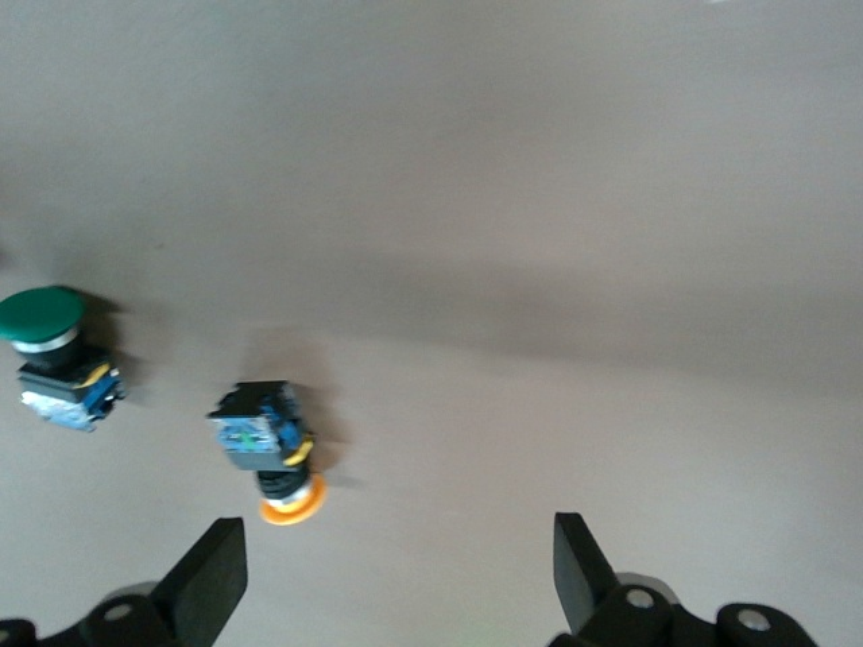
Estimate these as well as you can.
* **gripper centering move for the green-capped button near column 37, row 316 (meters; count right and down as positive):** (-0.19, -0.06)
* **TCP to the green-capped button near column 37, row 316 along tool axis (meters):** 0.10
